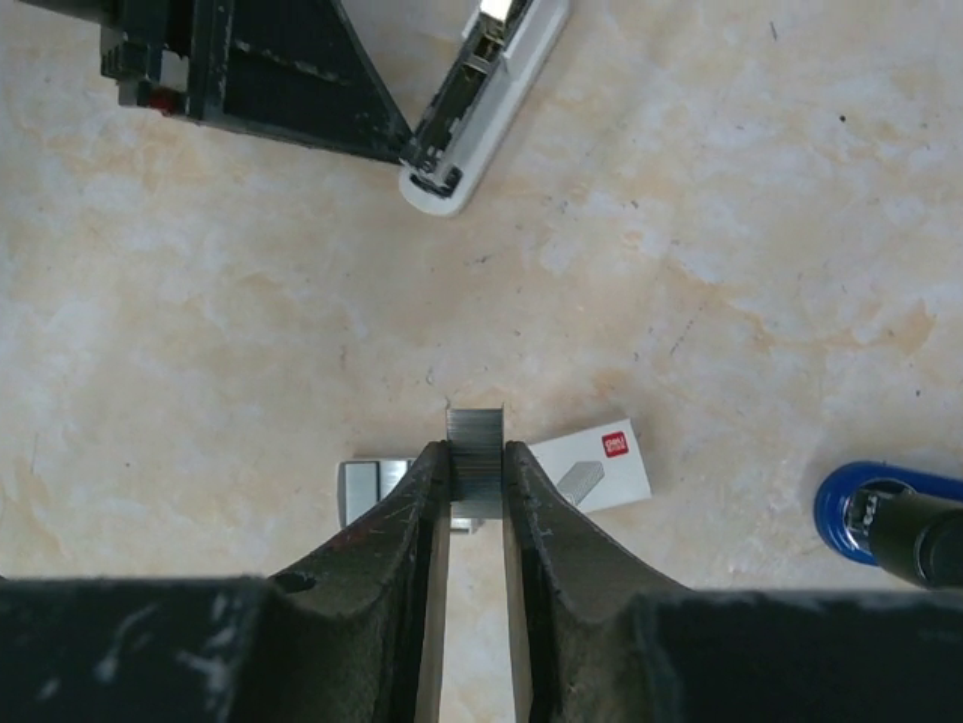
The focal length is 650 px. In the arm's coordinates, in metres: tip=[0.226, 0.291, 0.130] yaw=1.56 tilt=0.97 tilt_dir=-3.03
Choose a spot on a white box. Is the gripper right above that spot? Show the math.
White box: at (595, 464)
Where the gripper would land: (478, 455)
Error right in the image ≈ 0.025 m
Error up in the image ≈ -0.008 m
Image right, in the arm's axes = (cos(yaw), sin(yaw)) = (cos(1.56), sin(1.56)) = (0.011, 1.000)
Image up, in the arm's axes = (-sin(yaw), cos(yaw)) = (-1.000, 0.011)
Move = error right × image right + error up × image up = 0.025 × (0.011, 1.000) + (-0.008) × (-1.000, 0.011) = (0.008, 0.025) m
New position = tip + move = (0.226, 0.291) + (0.008, 0.025) = (0.234, 0.316) m
Length of the move = √(0.008² + 0.025²) = 0.026 m
Lined up (within 0.02 m)? 0.026 ≥ 0.02, so no
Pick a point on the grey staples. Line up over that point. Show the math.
Grey staples: at (476, 434)
Where the gripper would land: (478, 455)
Error right in the image ≈ 0.000 m
Error up in the image ≈ 0.005 m
Image right, in the arm's axes = (cos(yaw), sin(yaw)) = (cos(1.56), sin(1.56)) = (0.011, 1.000)
Image up, in the arm's axes = (-sin(yaw), cos(yaw)) = (-1.000, 0.011)
Move = error right × image right + error up × image up = 0.000 × (0.011, 1.000) + 0.005 × (-1.000, 0.011) = (-0.005, 0.000) m
New position = tip + move = (0.226, 0.291) + (-0.005, 0.000) = (0.221, 0.291) m
Length of the move = √((-0.005)² + 0.000²) = 0.005 m
Lined up before moving (within 0.02 m)? 0.005 < 0.02, so yes
